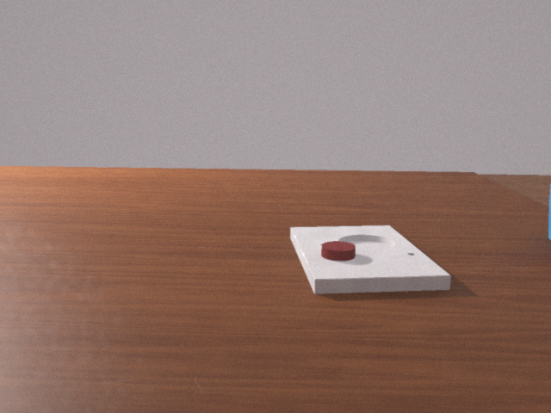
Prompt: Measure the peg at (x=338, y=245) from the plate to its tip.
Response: 0.7 cm

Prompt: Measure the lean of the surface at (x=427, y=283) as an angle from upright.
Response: 0 deg

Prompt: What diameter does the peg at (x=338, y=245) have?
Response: 2.4 cm

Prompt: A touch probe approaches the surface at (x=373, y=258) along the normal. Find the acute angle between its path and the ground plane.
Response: 90 deg

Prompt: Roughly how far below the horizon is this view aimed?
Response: 13 deg

